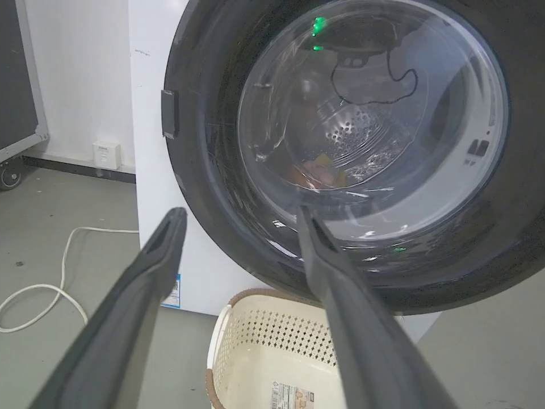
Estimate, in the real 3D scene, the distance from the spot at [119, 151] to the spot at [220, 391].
Approx. 35.4 inches.
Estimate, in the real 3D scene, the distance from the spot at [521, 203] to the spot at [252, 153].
Approx. 14.4 inches.
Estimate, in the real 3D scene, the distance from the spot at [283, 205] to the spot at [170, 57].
Approx. 11.0 inches.
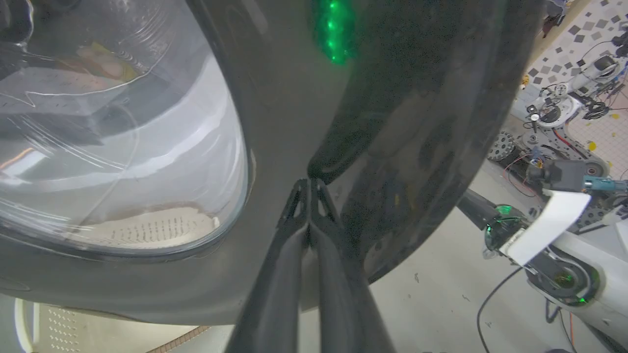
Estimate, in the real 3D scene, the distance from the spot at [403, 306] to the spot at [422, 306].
Approx. 2.6 inches.
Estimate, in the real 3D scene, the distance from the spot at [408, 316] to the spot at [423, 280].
Approx. 5.4 inches.
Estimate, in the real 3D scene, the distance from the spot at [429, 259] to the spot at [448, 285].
Approx. 3.5 inches.
